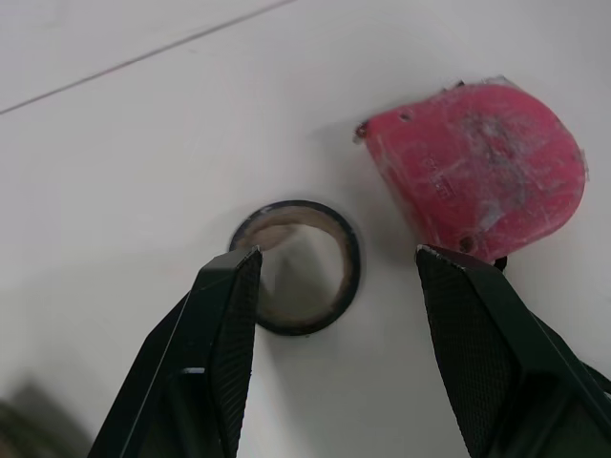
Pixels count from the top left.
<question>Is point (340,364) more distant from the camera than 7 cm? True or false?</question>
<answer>true</answer>
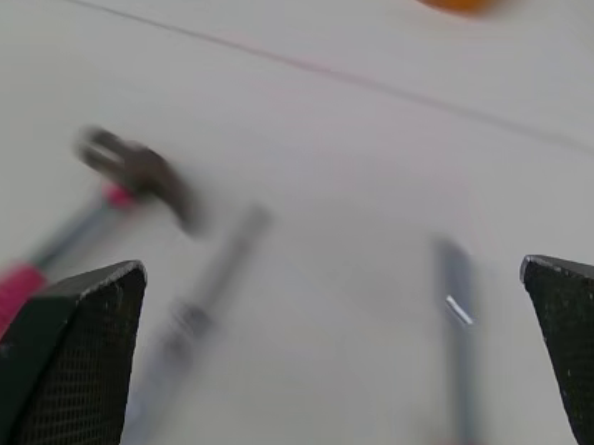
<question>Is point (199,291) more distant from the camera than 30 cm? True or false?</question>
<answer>false</answer>
